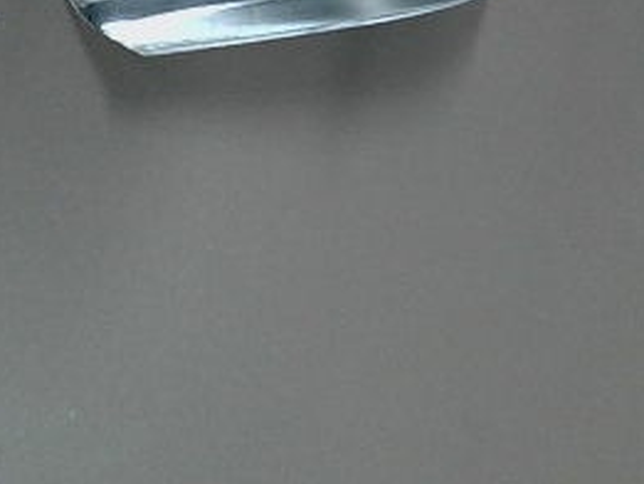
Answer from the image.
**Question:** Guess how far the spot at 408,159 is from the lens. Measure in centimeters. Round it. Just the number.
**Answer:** 36

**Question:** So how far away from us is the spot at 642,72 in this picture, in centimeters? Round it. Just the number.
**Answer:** 38

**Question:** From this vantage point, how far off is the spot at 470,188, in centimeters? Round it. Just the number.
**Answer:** 37

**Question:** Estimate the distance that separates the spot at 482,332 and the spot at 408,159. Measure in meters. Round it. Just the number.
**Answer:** 0.06

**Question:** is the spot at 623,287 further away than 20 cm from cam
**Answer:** yes

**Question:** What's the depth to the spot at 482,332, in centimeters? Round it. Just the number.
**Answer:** 37

